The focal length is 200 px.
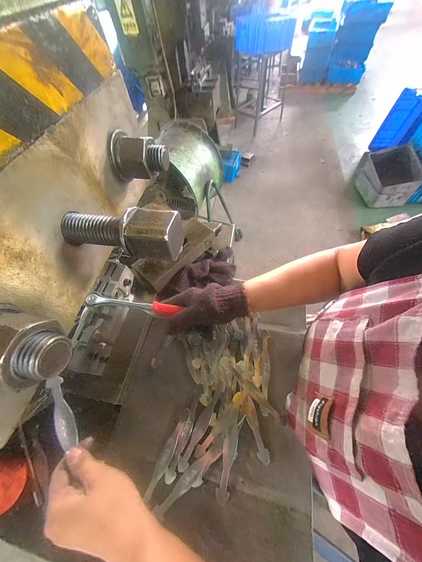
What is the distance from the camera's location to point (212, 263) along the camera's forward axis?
495 mm

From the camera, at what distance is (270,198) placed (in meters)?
1.895

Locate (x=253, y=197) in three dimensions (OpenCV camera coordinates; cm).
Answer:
(40.0, -78.8, 188.7)

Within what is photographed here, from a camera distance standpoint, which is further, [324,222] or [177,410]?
[324,222]

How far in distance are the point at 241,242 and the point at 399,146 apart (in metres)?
1.524

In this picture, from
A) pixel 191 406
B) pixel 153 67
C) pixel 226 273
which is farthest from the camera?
pixel 153 67

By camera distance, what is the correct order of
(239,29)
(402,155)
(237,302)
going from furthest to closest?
(239,29)
(402,155)
(237,302)

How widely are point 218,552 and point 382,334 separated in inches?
14.24

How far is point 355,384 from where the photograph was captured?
0.203m

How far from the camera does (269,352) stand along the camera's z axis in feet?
1.294

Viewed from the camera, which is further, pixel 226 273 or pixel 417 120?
pixel 417 120

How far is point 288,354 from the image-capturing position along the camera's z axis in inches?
15.12

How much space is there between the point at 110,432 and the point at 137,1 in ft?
5.918

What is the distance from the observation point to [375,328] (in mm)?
204

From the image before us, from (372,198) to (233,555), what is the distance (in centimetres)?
217.1

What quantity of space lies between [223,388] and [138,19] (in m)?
1.758

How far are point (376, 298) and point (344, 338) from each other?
59 mm

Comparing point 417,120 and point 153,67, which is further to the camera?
point 417,120

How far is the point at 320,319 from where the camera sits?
295 millimetres

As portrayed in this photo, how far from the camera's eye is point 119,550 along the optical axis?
179 mm

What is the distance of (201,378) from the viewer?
15.10 inches

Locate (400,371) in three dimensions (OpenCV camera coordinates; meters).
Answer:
(0.168, 0.080, 0.178)

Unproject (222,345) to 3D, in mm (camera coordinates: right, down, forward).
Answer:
(24, 132, 407)
